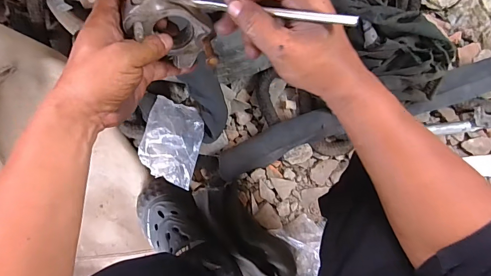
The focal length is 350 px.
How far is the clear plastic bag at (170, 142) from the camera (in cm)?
59.9
